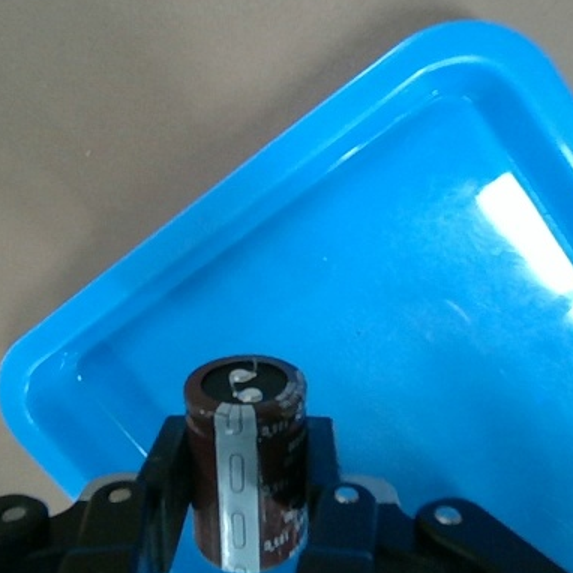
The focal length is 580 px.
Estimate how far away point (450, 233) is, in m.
0.237
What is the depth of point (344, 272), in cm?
24.6
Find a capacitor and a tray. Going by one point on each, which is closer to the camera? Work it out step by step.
Capacitor: at (243, 401), depth ≈ 13.5 cm
Tray: at (440, 245), depth ≈ 23.8 cm
Comparison: 13.5 < 23.8
Answer: capacitor
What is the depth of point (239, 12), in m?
0.225
